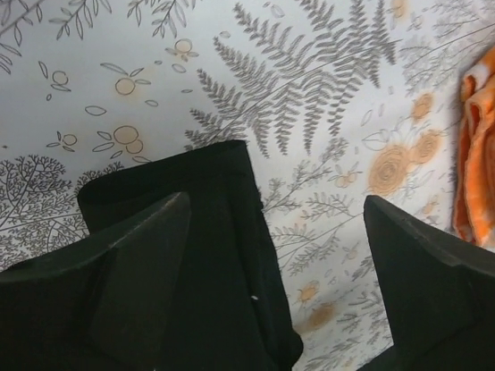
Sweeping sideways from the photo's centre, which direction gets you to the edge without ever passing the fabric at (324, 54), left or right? Left.
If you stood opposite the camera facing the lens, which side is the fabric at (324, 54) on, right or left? Left.
